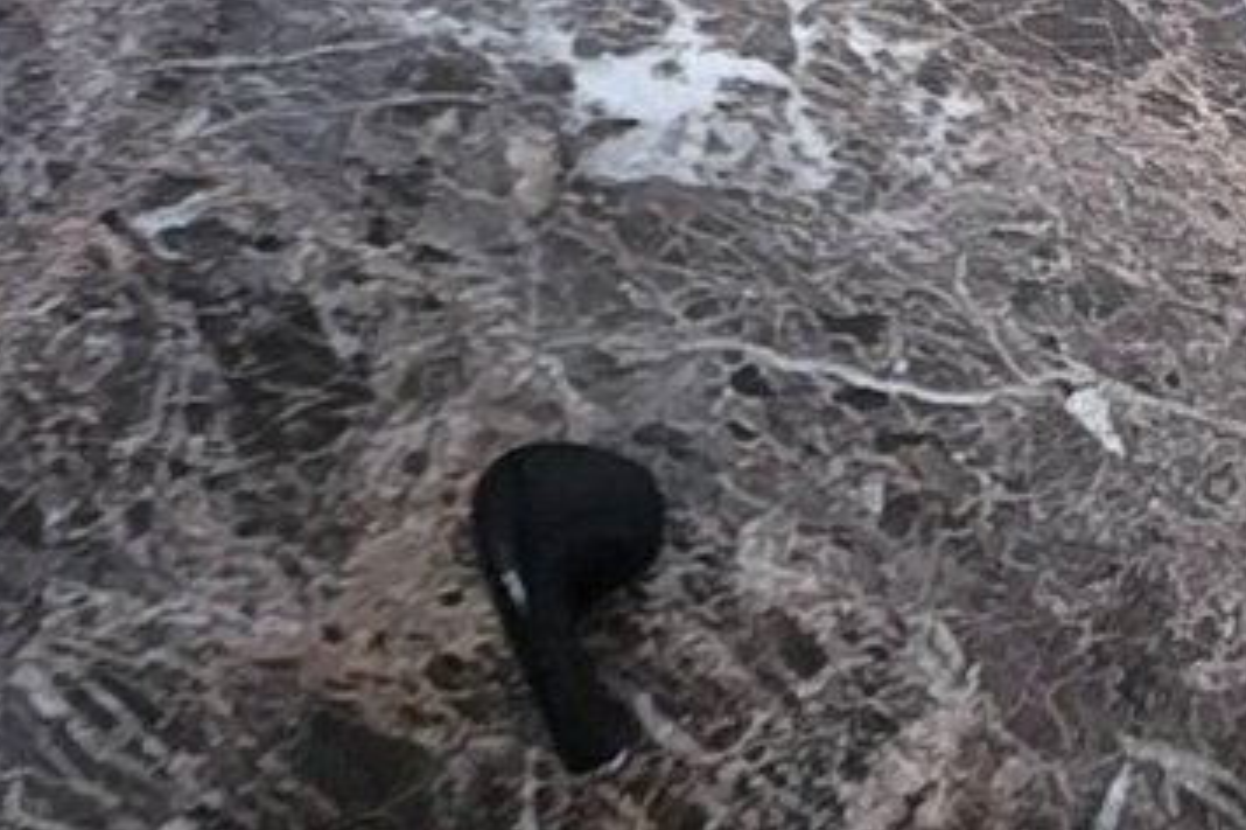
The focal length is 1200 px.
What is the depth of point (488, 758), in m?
0.111
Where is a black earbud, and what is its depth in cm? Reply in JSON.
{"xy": [568, 520], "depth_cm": 11.0}
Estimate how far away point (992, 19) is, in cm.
15.0
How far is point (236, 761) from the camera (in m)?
0.111
